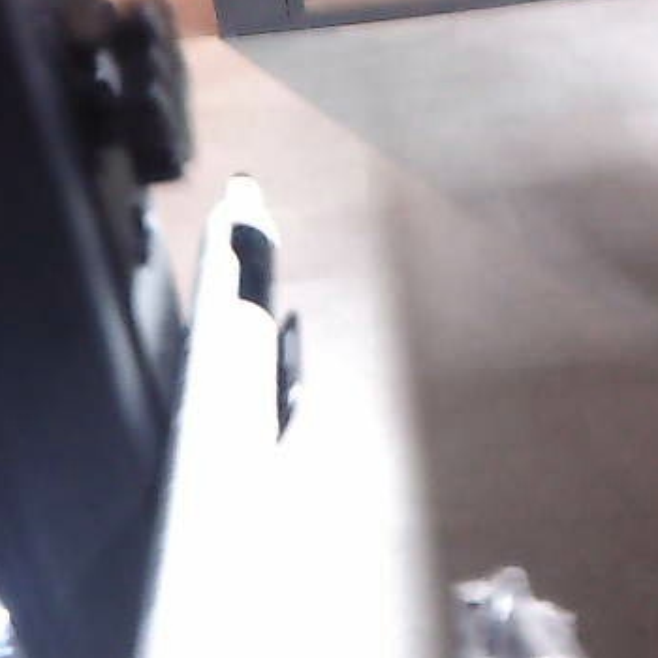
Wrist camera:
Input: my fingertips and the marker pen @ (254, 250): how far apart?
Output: ~8.2 centimeters
